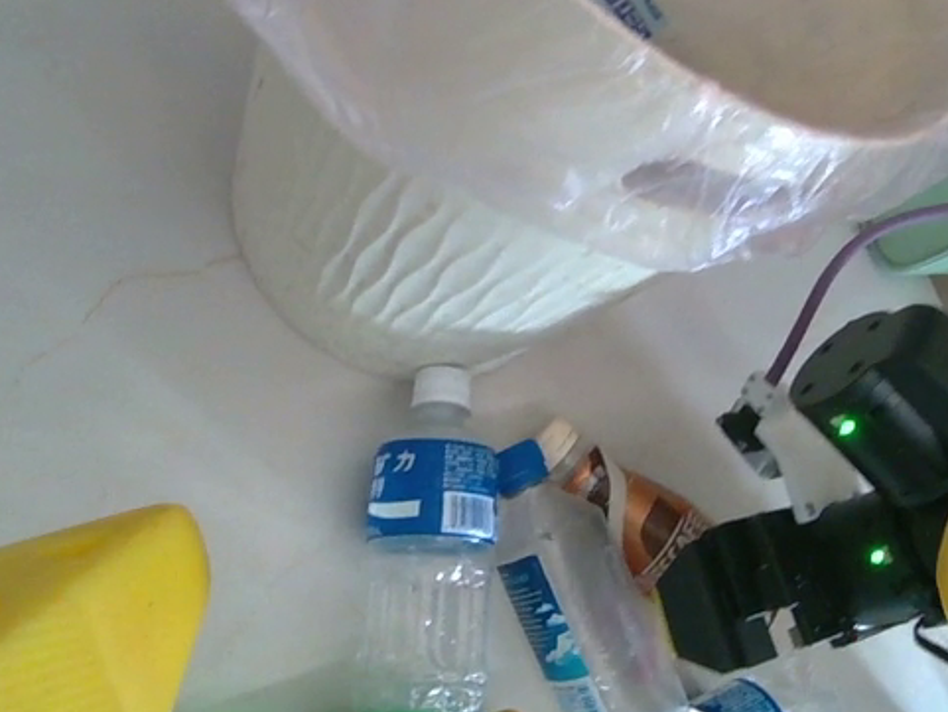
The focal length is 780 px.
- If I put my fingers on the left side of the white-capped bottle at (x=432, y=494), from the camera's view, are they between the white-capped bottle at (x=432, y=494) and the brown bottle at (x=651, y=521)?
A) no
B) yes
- A) no
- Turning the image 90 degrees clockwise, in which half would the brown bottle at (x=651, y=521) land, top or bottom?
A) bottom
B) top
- A) bottom
